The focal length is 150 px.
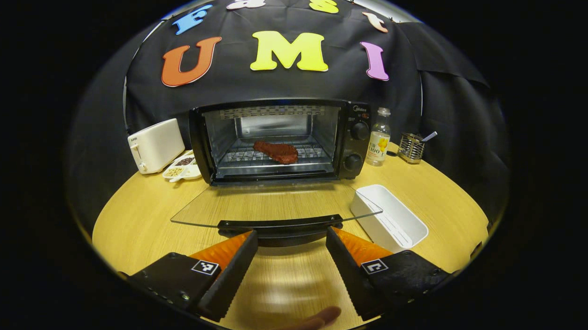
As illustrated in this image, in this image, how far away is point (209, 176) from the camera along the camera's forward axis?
0.901 feet

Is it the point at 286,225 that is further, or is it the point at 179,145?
the point at 179,145

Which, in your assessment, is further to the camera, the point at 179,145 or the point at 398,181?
the point at 179,145

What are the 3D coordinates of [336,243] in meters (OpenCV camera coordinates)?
(0.037, 0.075, 0.107)

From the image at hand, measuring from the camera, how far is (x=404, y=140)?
1.398 ft

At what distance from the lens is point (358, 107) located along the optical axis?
23.1cm

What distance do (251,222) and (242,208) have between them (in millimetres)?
119

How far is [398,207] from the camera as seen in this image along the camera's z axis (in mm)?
195

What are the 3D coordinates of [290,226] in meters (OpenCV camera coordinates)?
(-0.003, 0.074, 0.148)

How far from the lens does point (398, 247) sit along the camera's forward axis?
5.12 inches

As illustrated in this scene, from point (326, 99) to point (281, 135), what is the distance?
29.2cm

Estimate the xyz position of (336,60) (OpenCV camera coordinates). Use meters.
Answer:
(0.190, -0.538, 0.499)

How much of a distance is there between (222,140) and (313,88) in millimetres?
450

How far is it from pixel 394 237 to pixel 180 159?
23.87 inches

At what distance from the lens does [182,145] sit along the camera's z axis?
48.2 cm

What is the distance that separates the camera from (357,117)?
239 mm

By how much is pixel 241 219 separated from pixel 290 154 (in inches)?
6.76

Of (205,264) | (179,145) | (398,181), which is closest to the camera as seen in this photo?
(205,264)

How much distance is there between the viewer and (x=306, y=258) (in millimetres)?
171

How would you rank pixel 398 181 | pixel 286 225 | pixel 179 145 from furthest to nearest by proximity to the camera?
pixel 179 145, pixel 398 181, pixel 286 225

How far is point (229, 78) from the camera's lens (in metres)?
0.464

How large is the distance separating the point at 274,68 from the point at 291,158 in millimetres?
468

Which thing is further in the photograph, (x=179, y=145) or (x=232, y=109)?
(x=179, y=145)
